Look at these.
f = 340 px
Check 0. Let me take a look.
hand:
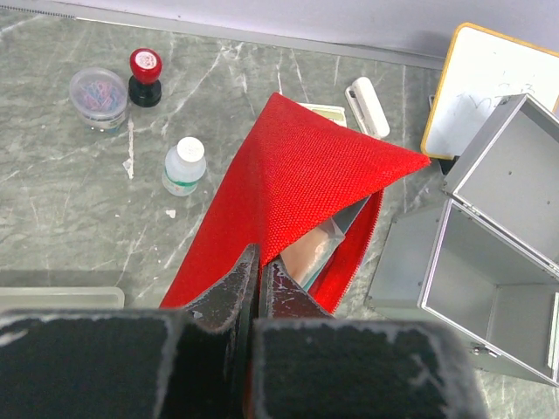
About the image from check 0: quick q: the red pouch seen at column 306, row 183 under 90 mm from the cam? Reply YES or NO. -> NO
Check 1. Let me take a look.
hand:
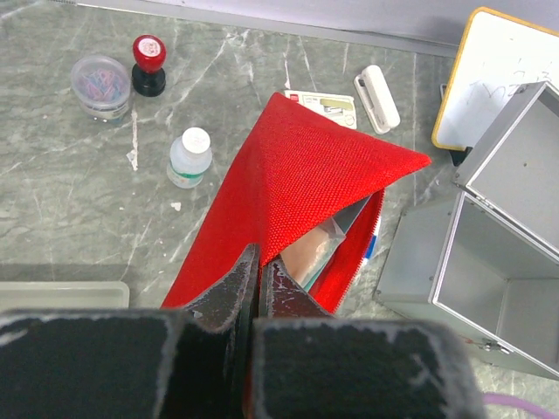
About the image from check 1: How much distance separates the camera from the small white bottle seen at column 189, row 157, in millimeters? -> Maybe 358 mm.
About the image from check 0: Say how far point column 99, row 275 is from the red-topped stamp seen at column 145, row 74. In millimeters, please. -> About 239 mm.
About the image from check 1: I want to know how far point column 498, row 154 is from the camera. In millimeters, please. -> Close to 465 mm.
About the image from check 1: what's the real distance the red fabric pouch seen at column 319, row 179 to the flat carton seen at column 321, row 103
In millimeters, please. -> It's about 382 mm.
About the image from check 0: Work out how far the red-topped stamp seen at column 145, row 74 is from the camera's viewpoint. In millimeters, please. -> I'd estimate 395 mm.
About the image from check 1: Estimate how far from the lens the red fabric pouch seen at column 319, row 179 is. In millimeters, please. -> Approximately 141 mm.
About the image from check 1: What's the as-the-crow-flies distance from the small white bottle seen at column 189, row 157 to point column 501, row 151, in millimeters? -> 415 mm or so.
